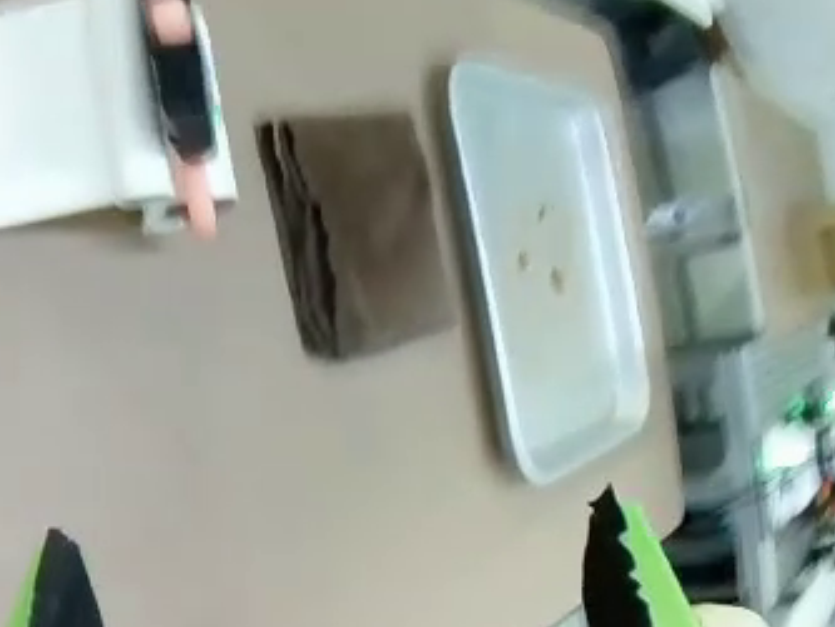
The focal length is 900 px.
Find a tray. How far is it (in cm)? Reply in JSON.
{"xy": [565, 354], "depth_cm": 84.0}
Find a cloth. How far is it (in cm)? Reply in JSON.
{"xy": [347, 176], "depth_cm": 61.5}
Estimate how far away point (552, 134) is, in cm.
89.3
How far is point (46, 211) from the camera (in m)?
0.401
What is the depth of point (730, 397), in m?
1.931
